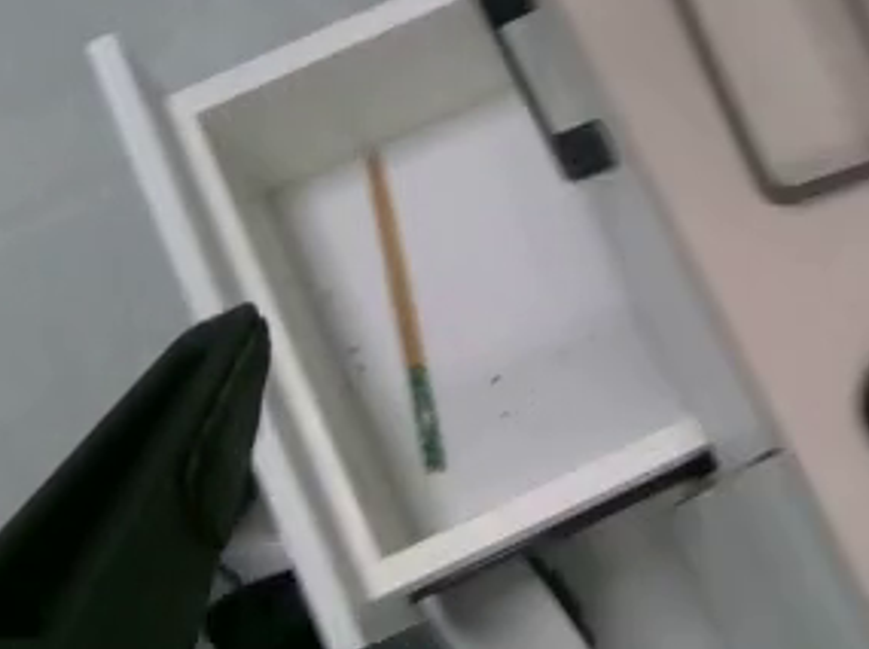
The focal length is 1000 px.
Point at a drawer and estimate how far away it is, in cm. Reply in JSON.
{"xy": [571, 434], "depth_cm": 68.1}
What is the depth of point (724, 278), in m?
0.281
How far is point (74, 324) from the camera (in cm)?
109.3
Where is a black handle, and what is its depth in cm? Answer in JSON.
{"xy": [565, 138], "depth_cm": 42.4}
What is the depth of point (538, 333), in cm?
69.4
